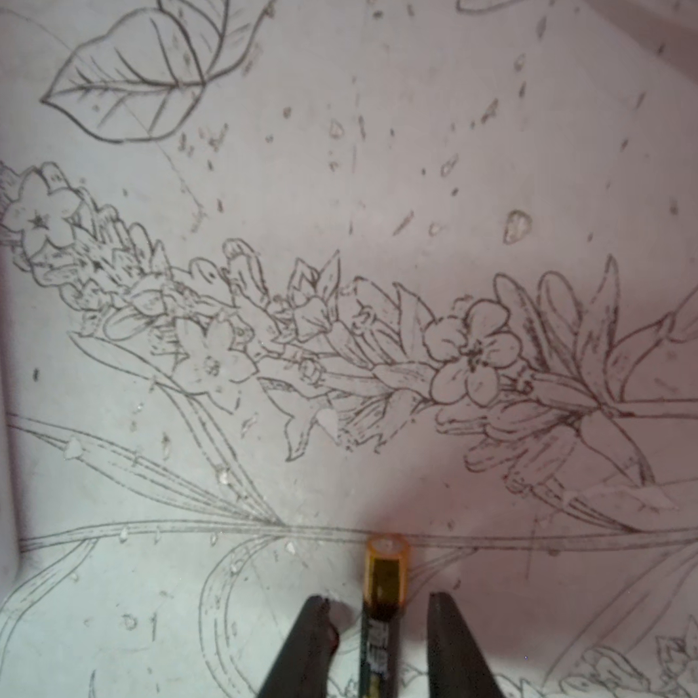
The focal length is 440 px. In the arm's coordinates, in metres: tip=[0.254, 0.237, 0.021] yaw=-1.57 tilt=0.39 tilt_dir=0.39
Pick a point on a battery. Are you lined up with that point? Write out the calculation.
Battery: pixel (381, 639)
Where the gripper would land: (382, 606)
Error right in the picture ≈ -0.001 m
Error up in the picture ≈ -0.008 m
Picture right, in the arm's axes = (cos(yaw), sin(yaw)) = (cos(-1.57), sin(-1.57)) = (0.001, -1.000)
Picture up, in the arm's axes = (-sin(yaw), cos(yaw)) = (1.000, 0.001)
Move = error right × picture right + error up × picture up = -0.001 × (0.001, -1.000) + (-0.008) × (1.000, 0.001) = (-0.008, 0.001) m
Goal = tip + move = (0.254, 0.237) + (-0.008, 0.001) = (0.246, 0.238) m
Distance to move = √((-0.008)² + 0.001²) = 0.008 m
Lined up (within 0.02 m)? 0.008 < 0.02, so yes
